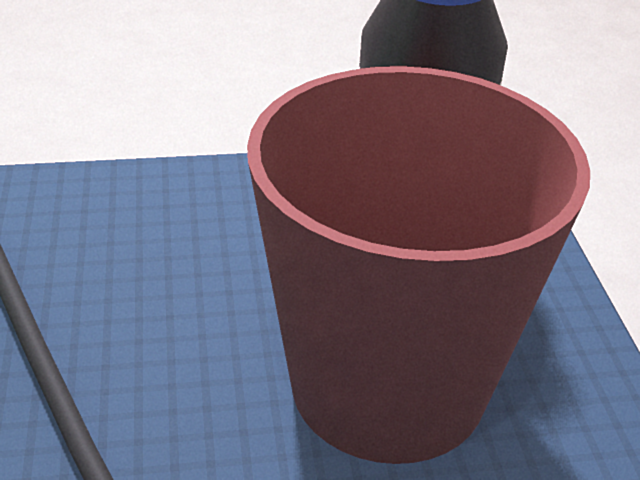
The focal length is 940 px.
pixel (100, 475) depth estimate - 9.2 in
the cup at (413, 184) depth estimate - 10.4 in
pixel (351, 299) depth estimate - 8.0 in
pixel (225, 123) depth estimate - 75.8 in
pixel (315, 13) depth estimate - 91.9 in
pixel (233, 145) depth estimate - 73.4 in
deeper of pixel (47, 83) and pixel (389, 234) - pixel (47, 83)
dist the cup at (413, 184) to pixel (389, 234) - 0.7 in
